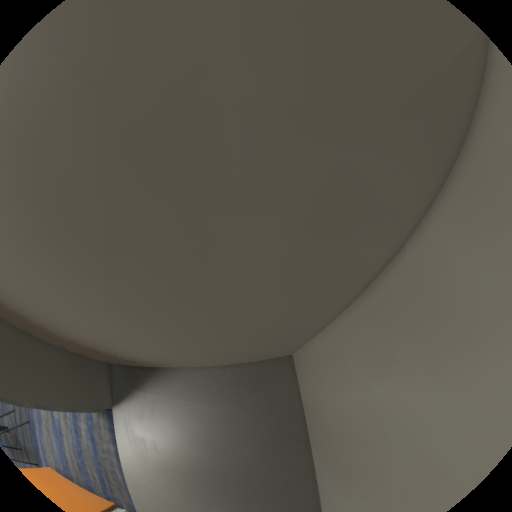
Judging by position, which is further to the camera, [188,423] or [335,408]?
[188,423]

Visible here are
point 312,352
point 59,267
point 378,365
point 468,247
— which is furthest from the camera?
point 312,352

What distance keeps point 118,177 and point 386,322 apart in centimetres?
29.7

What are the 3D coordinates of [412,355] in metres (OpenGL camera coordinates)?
(0.178, -0.113, -0.146)

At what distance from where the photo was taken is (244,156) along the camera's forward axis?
0.249 feet

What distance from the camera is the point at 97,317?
198 millimetres

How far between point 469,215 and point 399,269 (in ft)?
0.35

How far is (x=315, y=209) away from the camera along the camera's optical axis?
10.8 centimetres

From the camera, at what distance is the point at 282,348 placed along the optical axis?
591mm

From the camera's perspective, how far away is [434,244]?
121mm

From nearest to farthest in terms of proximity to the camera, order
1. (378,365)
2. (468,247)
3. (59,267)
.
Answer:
(468,247), (59,267), (378,365)

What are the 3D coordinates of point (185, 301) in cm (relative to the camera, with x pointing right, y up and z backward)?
(-7.1, -4.6, -18.2)

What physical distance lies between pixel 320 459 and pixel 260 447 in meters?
0.31

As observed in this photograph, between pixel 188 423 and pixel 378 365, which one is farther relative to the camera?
pixel 188 423

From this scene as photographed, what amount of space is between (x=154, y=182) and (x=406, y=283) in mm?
238

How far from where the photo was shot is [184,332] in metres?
0.28

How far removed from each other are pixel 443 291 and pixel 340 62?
186 millimetres

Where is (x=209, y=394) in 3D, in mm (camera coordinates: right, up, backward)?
(-234, -697, -775)

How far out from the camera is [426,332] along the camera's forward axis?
0.427 feet

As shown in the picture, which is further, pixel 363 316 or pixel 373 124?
pixel 363 316

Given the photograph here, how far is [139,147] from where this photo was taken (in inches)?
2.41

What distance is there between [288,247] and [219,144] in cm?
8.6

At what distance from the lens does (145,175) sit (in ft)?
0.24
